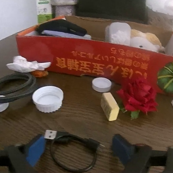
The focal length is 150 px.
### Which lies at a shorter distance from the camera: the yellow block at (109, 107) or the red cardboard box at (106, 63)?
the yellow block

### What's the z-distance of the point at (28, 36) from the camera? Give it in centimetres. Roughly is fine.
26 centimetres

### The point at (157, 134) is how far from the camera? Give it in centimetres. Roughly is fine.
17 centimetres

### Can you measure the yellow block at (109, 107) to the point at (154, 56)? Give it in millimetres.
103 millimetres

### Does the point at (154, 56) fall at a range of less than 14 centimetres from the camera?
no

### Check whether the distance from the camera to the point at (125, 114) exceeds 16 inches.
no

